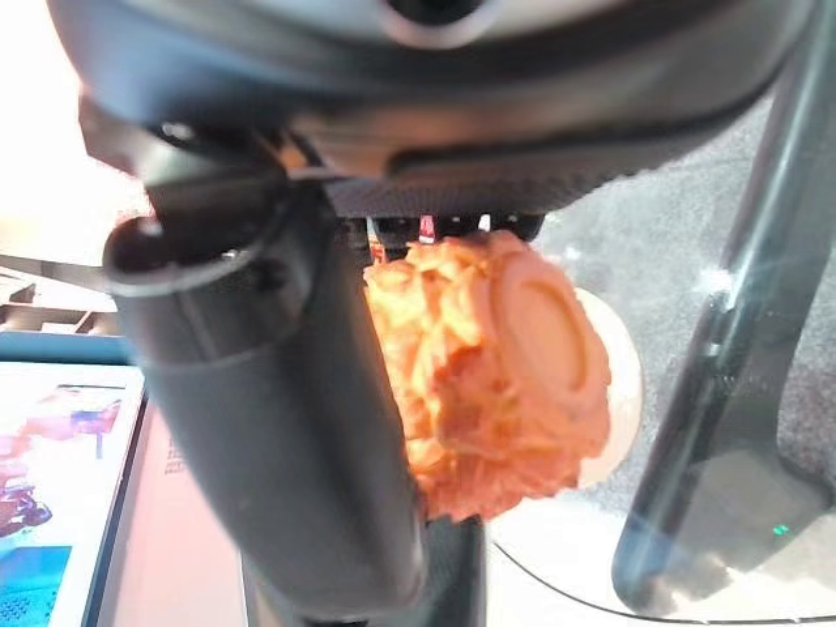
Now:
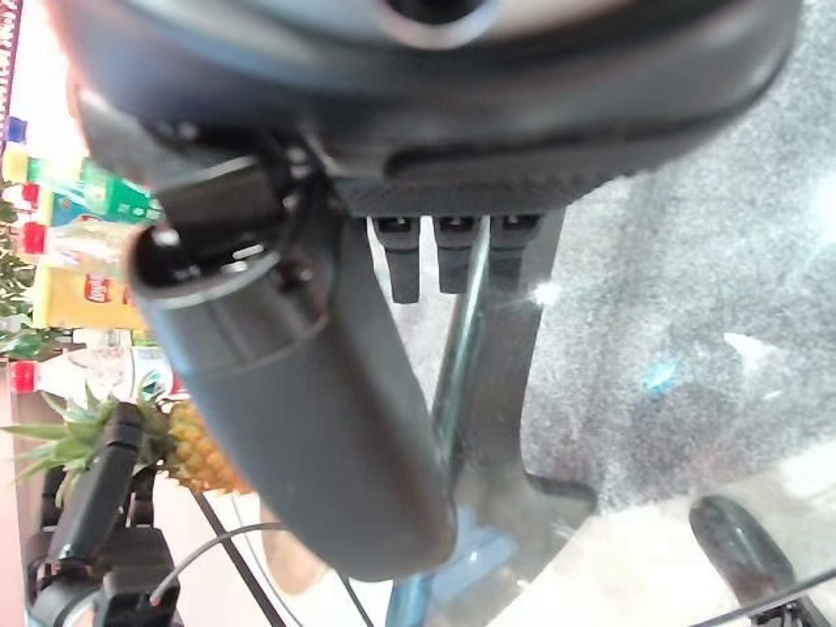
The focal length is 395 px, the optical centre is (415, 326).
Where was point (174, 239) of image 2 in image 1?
on the gripper
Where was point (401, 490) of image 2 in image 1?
on the gripper
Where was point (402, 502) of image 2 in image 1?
on the gripper
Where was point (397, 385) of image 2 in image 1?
moved
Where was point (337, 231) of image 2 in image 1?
on the gripper
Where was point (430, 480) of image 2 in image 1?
on the gripper
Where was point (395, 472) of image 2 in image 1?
on the gripper
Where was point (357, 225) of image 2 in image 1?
on the gripper
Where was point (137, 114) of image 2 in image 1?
moved
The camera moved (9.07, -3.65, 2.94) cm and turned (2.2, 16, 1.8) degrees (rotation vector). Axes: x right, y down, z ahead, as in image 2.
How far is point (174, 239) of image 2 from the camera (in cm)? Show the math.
Match in image 1: it moves with the camera, so can't triangulate
Estimated depth ≈ 5.7 cm
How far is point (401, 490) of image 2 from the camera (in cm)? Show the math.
Match in image 1: it moves with the camera, so can't triangulate
Estimated depth ≈ 7.2 cm
